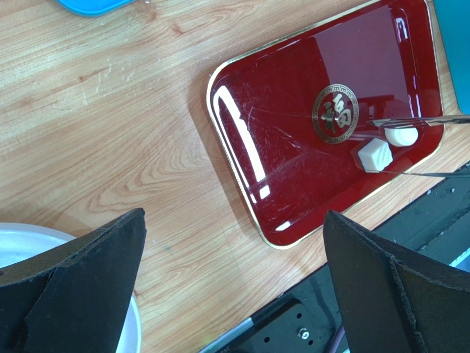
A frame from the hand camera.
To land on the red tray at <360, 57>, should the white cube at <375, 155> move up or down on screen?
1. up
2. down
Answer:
1. up
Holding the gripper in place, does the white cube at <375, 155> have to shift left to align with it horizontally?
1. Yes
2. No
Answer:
1. Yes
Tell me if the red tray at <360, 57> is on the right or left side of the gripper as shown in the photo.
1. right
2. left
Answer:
1. right
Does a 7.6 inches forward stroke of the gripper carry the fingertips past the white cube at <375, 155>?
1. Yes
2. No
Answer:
1. Yes
